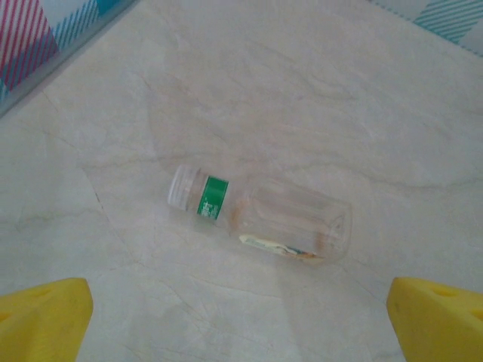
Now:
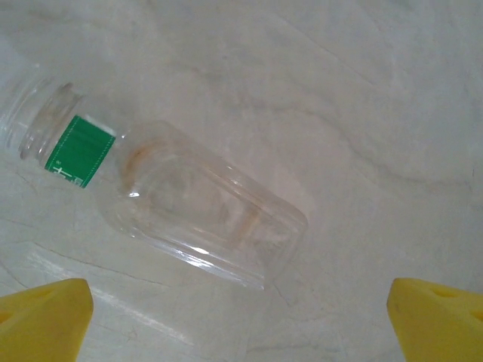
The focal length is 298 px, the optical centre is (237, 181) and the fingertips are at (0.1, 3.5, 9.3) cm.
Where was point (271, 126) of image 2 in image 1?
[307, 177]
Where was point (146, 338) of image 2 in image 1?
[281, 348]
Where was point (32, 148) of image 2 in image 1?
[191, 202]
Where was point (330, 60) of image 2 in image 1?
[324, 135]
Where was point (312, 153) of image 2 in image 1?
[341, 186]
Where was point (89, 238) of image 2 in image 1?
[221, 268]
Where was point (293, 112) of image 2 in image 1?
[317, 166]
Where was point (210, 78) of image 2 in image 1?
[261, 161]
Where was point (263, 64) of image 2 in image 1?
[286, 147]
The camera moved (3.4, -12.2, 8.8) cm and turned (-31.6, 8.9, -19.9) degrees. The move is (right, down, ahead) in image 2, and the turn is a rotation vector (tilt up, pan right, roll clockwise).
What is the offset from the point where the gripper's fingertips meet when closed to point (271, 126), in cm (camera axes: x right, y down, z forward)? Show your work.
Same point in image 1: (307, 177)
Lens distortion: small
Corrected for the turn = (307, 177) rotated by (31.6, -8.9, 19.9) degrees = (294, 20)
Parallax in y = 20 - 126 = -106 px
Pixels from centre = 20 - 181 = -161 px
Depth = (focal length * move down - pixels from centre * move ahead) / parallax = (298 * (-12.2) - (-161) * 8.8) / (-106) = (-3635.6 - (-1416.8)) / (-106) = -2218.8 / (-106) = 20.9 cm
Right of the camera = (x - centre x) * depth / focal length = (271 - 237) * 20.9 / 298 = 2.4 cm
Down from the camera = (y - centre y) * depth / focal length = (126 - 181) * 20.9 / 298 = -3.9 cm
Offset = (right, down, depth) - fingertips = (2.4, -3.9, 20.9) - (0.1, 3.5, 9.3) = (2.3, -7.4, 11.6) cm
Would the fingertips close on that exact spot? no
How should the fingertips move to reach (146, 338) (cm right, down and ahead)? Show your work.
Same point in image 1: (281, 348)
Lens distortion: small
Corrected for the turn = (281, 348) rotated by (31.6, -8.9, 19.9) degrees = (206, 168)
Parallax in y = 168 - 338 = -170 px
Pixels from centre = 168 - 181 = -13 px
Depth = (focal length * move down - pixels from centre * move ahead) / parallax = (298 * (-12.2) - (-13) * 8.8) / (-170) = (-3635.6 - (-114.4)) / (-170) = -3521.2 / (-170) = 20.7 cm
Right of the camera = (x - centre x) * depth / focal length = (146 - 237) * 20.7 / 298 = -6.3 cm
Down from the camera = (y - centre y) * depth / focal length = (338 - 181) * 20.7 / 298 = 10.9 cm
Offset = (right, down, depth) - fingertips = (-6.3, 10.9, 20.7) - (0.1, 3.5, 9.3) = (-6.4, 7.4, 11.4) cm
Would the fingertips close on that exact spot? no
